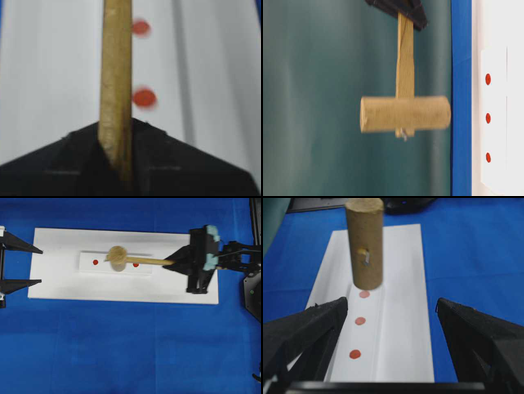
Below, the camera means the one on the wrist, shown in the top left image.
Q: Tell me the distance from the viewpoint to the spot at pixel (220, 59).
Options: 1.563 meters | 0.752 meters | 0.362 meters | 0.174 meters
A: 0.362 meters
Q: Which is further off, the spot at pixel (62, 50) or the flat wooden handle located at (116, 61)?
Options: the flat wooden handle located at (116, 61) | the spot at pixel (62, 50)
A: the spot at pixel (62, 50)
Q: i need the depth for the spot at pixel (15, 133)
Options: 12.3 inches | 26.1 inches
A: 12.3 inches
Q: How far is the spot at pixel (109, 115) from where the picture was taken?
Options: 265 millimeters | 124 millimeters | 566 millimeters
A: 124 millimeters
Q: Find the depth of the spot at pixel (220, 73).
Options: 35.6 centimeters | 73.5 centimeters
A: 35.6 centimeters
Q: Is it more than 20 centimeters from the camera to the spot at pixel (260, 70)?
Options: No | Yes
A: Yes
